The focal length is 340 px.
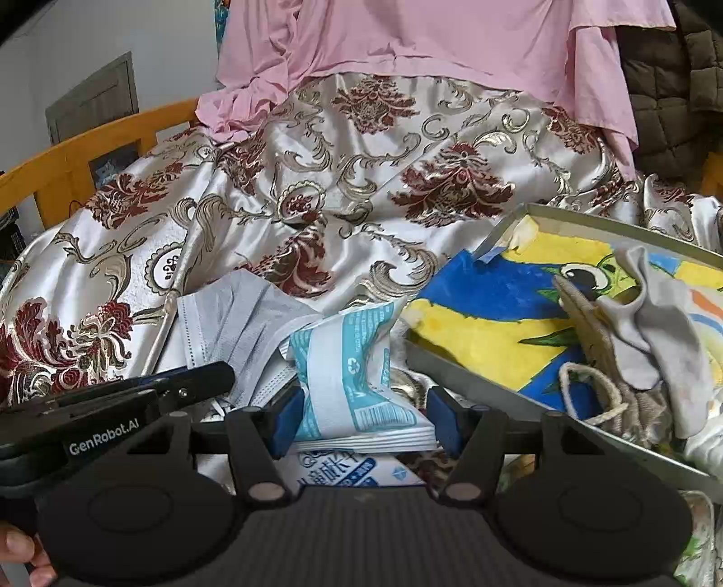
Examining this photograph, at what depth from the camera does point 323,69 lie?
60.2 cm

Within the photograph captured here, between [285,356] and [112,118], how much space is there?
1.688 m

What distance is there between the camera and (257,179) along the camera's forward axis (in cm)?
43.7

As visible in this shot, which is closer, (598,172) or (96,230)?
(96,230)

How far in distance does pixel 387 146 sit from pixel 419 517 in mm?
507

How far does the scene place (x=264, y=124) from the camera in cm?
52.5

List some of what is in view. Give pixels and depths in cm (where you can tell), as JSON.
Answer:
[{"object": "wooden rail", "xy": [91, 153]}, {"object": "rope-handled pouch", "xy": [601, 356]}, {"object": "picture-lined tray", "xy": [470, 388], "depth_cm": 19.8}, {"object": "sock", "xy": [651, 325], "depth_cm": 14.8}, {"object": "blue-and-white tissue pack", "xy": [348, 375], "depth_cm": 13.9}]

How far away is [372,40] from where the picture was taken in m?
0.680

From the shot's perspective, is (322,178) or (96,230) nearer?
(96,230)

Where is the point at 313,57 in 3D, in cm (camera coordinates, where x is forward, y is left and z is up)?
(71.1, 14.3, 70.3)

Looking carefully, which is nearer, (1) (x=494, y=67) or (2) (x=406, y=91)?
(2) (x=406, y=91)

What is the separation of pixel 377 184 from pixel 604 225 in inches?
11.36

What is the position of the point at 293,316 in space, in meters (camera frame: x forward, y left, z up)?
(0.200, 0.044, -0.001)

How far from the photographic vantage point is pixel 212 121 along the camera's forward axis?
556mm

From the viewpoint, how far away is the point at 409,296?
0.953ft

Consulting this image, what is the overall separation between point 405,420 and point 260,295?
123mm

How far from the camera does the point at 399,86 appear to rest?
1.703ft

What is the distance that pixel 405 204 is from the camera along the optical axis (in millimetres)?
410
